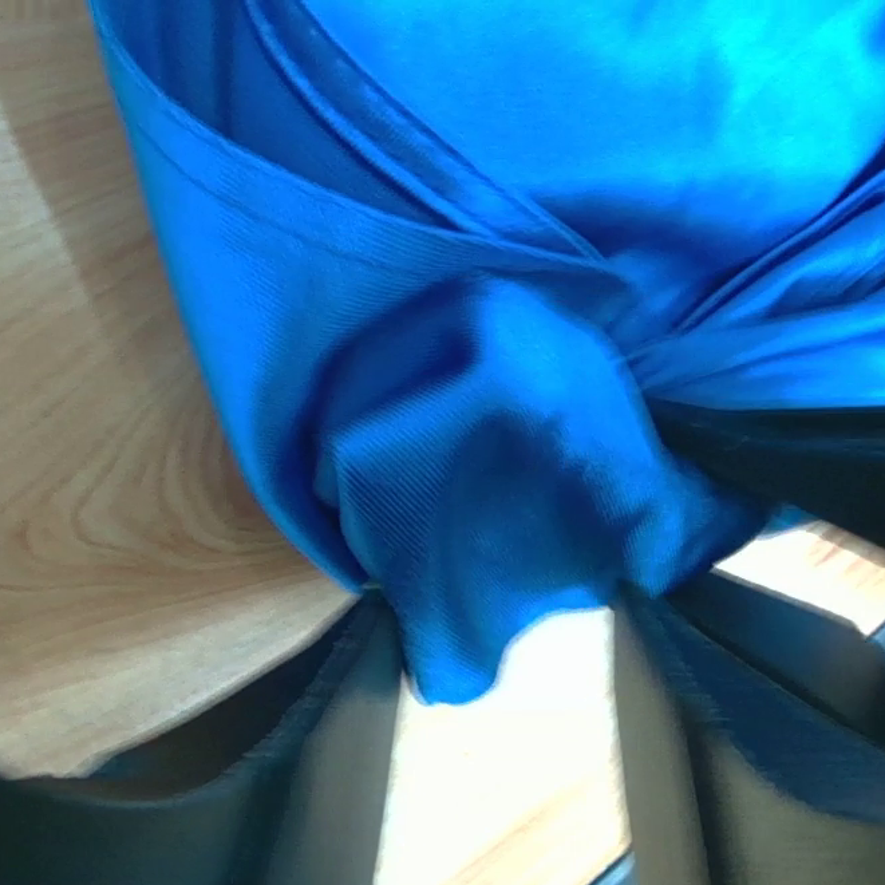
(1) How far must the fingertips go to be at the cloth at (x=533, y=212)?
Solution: ~0.065 metres
